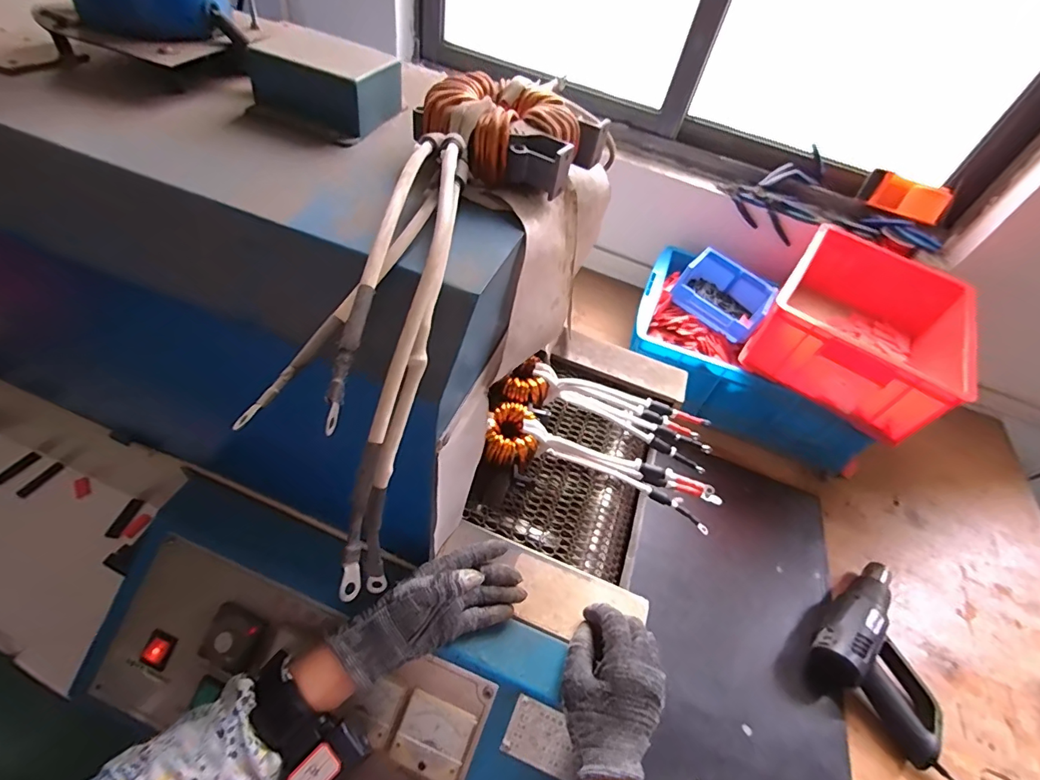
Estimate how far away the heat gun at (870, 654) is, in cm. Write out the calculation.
Edge pixels: (868, 563), (947, 777)
Physical size ≈ 34.2 cm
Apparent size = √((947 − 868)² + (777 − 563)²) = 228 px
Focal length ≈ 460 px
Depth = focal length × physical size / apparent size = 460 × 34.2 / 228 = 69.0 cm
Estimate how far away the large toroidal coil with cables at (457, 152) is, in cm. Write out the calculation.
Edge pixels: (609, 131), (338, 595)
Physical size ≈ 35.7 cm
Apparent size = √((609 − 338)² + (595 − 131)²) = 537 px
Depth = focal length × physical size / apparent size = 460 × 35.7 / 537 = 30.6 cm
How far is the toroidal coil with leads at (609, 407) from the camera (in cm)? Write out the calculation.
Edge pixels: (511, 372), (710, 449)
Physical size ≈ 29.5 cm
Apparent size = √((710 − 511)² + (449 − 372)²) = 213 px
Depth = focal length × physical size / apparent size = 460 × 29.5 / 213 = 63.7 cm
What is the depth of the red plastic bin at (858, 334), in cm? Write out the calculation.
Edge pixels: (779, 290), (977, 396)
Physical size ≈ 42.9 cm
Apparent size = √((977 − 779)² + (396 − 290)²) = 225 px
Depth = focal length × physical size / apparent size = 460 × 42.9 / 225 = 87.7 cm
